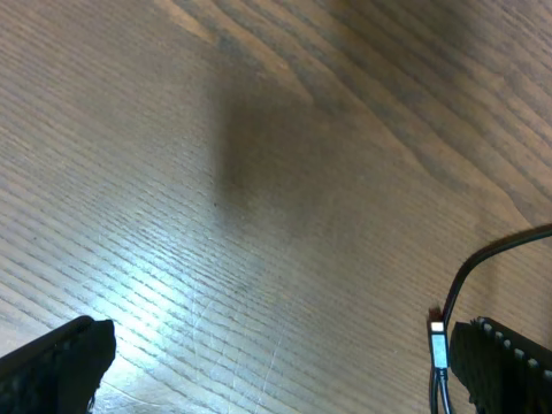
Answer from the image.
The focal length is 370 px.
- measured depth of the surface at (6, 43): 191mm
- measured depth of the surface at (73, 391): 85mm
- measured depth of the surface at (98, 395): 209mm
